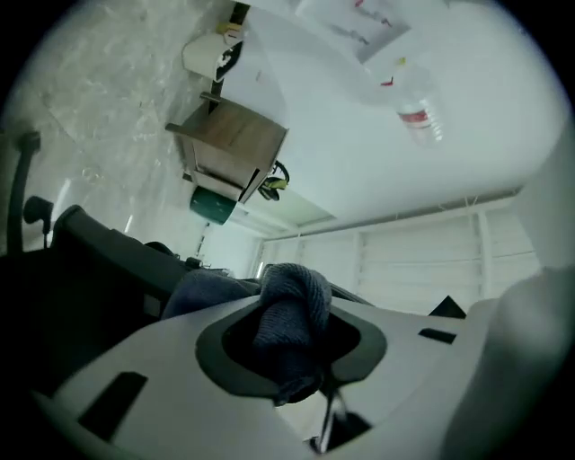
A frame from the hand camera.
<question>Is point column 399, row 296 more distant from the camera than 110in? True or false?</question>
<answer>false</answer>
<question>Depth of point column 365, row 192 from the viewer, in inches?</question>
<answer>64.8in</answer>
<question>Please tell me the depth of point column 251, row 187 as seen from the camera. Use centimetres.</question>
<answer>111.0cm</answer>
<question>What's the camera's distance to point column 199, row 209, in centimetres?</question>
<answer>195.1cm</answer>
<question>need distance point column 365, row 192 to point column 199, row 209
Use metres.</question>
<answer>2.487m</answer>
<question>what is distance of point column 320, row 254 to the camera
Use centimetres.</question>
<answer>337.3cm</answer>
